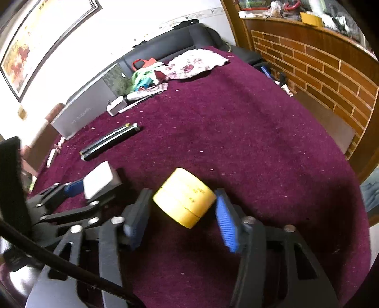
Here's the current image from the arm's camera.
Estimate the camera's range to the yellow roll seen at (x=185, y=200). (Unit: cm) 9.3 centimetres
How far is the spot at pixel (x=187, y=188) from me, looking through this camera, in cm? 9.6 centimetres
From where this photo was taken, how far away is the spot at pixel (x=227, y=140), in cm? 15.2 centimetres
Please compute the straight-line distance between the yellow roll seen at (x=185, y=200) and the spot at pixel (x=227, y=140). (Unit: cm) 8.8 centimetres
